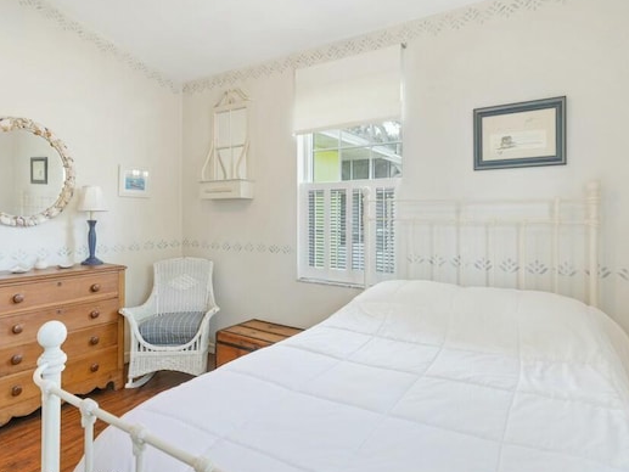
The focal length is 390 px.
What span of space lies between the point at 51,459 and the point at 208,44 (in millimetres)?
2894

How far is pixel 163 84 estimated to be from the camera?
3608 mm

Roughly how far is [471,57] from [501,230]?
105cm

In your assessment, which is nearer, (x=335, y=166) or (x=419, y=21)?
(x=419, y=21)

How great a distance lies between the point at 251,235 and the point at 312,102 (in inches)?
47.3

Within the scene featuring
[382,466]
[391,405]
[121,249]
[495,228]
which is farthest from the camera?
[121,249]

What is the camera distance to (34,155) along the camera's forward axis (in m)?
2.78

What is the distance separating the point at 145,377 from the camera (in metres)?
3.12

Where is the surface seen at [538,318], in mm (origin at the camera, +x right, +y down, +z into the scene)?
(999, 363, 1725)

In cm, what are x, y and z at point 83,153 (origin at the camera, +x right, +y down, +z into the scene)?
(-179, -64, 307)

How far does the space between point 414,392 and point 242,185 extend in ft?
7.54

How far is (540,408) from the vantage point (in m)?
1.18

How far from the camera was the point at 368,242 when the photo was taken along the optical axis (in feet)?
8.64

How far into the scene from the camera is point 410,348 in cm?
172

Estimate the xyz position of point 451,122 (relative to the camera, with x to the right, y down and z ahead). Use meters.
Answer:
(0.85, -0.70, 2.34)

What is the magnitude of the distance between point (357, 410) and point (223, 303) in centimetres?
252

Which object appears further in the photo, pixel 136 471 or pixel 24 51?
pixel 24 51

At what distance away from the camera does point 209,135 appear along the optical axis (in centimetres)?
356

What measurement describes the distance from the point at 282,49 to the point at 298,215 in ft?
4.29

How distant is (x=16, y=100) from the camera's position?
2679 mm

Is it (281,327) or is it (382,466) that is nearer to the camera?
(382,466)

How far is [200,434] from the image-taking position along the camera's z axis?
1066mm

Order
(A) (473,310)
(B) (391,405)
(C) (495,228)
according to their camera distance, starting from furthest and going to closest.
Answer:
(C) (495,228) → (A) (473,310) → (B) (391,405)
